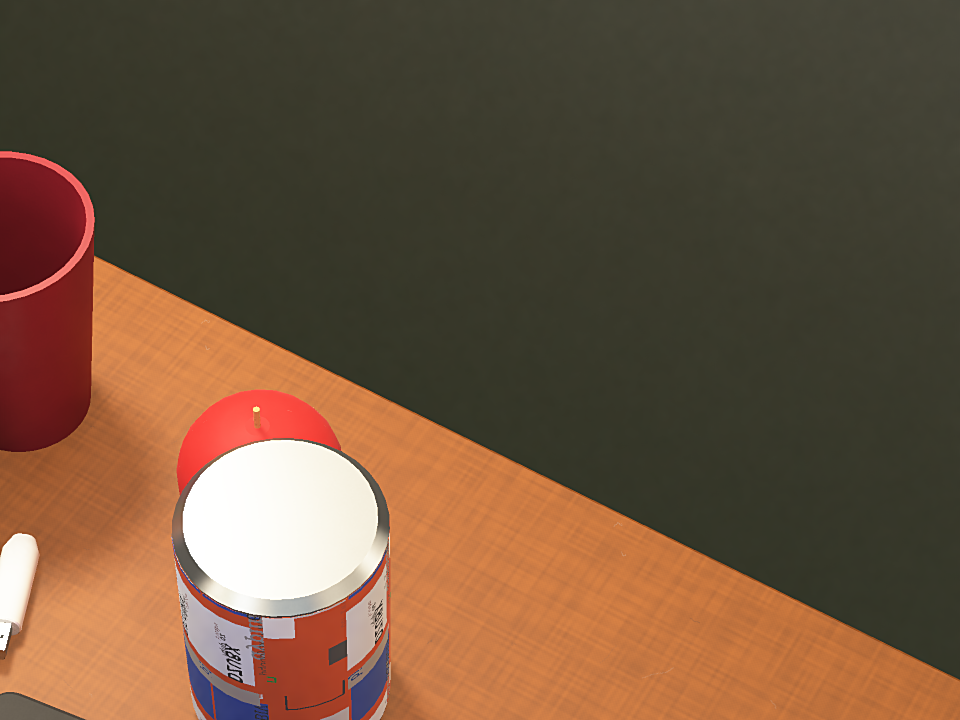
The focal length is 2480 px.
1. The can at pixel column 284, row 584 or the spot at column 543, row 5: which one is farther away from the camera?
the spot at column 543, row 5
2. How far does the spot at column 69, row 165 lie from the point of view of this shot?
1.67 metres
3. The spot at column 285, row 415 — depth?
0.93 metres
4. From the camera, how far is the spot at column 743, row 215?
1.35 metres
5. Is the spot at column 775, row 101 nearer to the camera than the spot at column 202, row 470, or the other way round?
the spot at column 202, row 470
